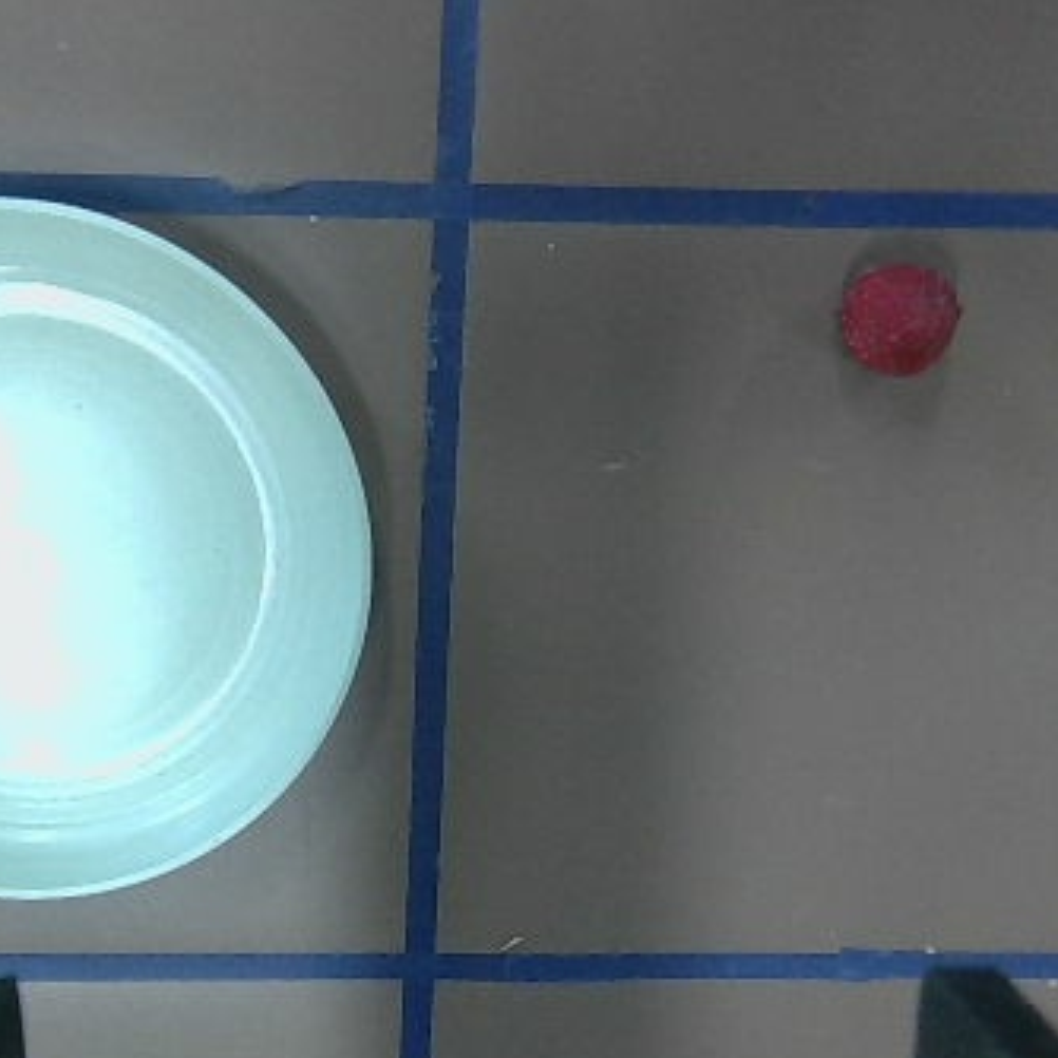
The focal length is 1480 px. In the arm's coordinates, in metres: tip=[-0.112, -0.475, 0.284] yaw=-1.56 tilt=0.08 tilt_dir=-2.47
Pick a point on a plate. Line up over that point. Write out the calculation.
Plate: pixel (7, 530)
Spot straight below the gripper: (372, 519)
Gap right in the picture ~ -0.105 m
Gap up in the picture ~ 0.001 m
Picture right, in the arm's axes = (cos(yaw), sin(yaw)) = (cos(-1.56), sin(-1.56)) = (0.011, -1.000)
Picture up, in the arm's axes = (-sin(yaw), cos(yaw)) = (1.000, 0.011)
Move = gap right * picture right + gap up * picture up = -0.105 * (0.011, -1.000) + 0.001 * (1.000, 0.011) = (0.000, 0.105) m
Target = tip + move = (-0.112, -0.475) + (0.000, 0.105) = (-0.112, -0.370) m
Distance to move = sqrt(0.000**2 + 0.105**2) = 0.105 m
Lined up before the move (within 0.02 m)? 0.105 >= 0.02, so no
